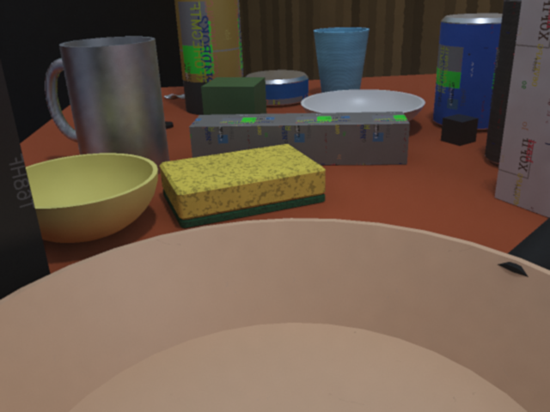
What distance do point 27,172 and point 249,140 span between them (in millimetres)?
177

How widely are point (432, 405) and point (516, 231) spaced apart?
175mm

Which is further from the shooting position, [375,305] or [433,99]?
[433,99]

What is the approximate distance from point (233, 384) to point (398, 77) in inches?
28.31

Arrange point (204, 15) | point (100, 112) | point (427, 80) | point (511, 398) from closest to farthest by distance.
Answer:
point (511, 398)
point (100, 112)
point (204, 15)
point (427, 80)

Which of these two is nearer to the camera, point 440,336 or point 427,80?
point 440,336

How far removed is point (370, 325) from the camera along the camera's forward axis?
0.782 feet

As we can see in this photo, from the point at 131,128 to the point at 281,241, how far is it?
22.7 centimetres

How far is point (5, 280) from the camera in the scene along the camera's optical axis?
22.3 cm

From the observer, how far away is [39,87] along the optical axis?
315.8 centimetres

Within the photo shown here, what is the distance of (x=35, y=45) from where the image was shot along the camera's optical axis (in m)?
3.082

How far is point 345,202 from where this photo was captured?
38.5 cm

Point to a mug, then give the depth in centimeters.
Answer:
[111, 97], 41.3 centimeters

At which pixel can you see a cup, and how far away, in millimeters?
(340,57), 673 millimeters

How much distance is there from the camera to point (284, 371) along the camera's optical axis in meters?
0.216

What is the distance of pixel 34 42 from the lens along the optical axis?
3.074 meters

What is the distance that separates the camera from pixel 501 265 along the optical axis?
0.213m

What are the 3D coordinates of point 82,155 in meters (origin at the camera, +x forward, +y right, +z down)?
(0.390, -0.141, -0.037)

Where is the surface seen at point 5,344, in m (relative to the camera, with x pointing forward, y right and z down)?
(0.190, -0.097, 0.050)
